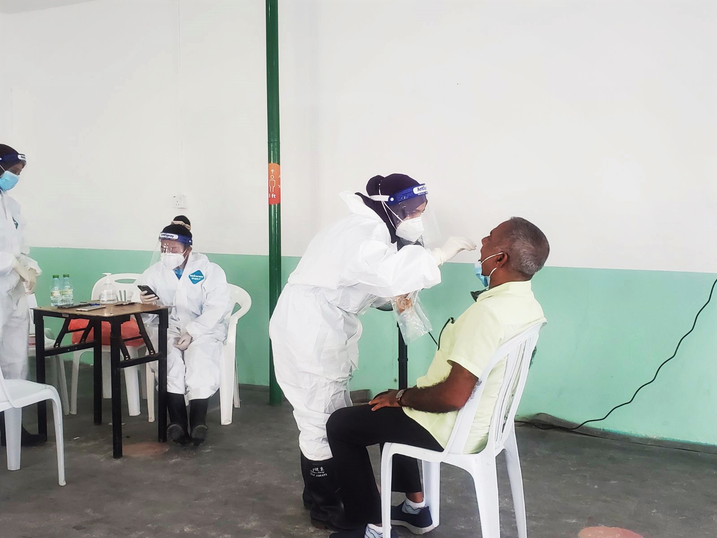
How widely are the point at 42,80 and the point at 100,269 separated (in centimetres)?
142

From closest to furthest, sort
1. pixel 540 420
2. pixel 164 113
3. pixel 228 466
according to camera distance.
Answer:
pixel 228 466
pixel 540 420
pixel 164 113

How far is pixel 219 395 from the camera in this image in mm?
3576

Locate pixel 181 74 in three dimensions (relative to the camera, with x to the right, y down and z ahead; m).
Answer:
(-1.11, -1.22, 3.83)

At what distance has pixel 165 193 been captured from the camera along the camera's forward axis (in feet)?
12.9

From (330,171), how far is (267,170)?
43 cm

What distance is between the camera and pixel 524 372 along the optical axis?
5.73 feet

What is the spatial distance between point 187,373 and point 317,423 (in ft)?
3.68

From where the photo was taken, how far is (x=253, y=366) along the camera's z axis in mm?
3748

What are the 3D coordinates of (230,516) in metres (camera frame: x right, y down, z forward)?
(-0.44, 0.85, 2.11)

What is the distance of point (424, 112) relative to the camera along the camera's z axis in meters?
3.20

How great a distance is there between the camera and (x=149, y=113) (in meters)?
3.95

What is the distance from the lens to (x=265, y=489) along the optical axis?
2330 mm

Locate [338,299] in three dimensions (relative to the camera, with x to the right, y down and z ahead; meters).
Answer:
(-0.07, 0.10, 1.99)

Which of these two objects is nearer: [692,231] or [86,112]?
[692,231]

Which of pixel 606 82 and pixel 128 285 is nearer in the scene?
pixel 606 82

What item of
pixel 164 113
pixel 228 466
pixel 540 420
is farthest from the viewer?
pixel 164 113

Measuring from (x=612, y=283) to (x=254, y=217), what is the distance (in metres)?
2.04

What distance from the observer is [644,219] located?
2803 mm

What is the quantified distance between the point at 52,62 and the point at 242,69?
5.25ft

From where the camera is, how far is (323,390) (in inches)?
78.6

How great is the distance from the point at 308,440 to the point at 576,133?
1913 millimetres

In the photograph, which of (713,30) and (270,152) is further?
(270,152)
